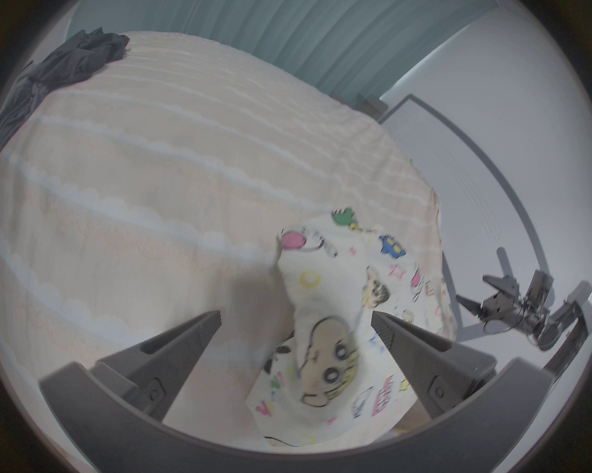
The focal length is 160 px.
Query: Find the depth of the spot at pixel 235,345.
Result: 8.7 centimetres
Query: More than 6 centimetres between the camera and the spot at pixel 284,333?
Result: Yes
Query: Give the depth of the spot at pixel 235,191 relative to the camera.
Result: 14.6 centimetres
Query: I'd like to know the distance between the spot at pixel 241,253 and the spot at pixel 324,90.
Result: 166.7 centimetres
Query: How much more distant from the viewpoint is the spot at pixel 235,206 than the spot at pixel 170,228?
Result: 4.5 centimetres
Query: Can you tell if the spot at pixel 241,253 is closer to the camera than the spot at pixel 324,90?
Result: Yes
